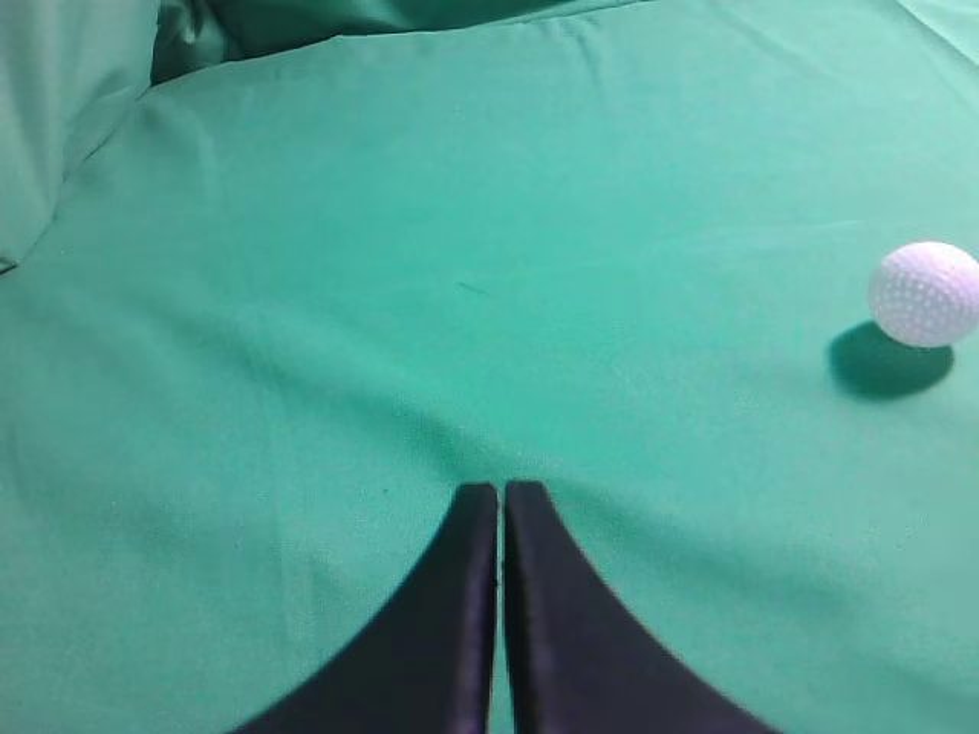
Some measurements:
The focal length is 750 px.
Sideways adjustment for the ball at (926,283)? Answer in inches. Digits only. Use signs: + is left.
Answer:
-6.3
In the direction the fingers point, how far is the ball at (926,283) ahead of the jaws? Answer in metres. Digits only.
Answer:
0.172
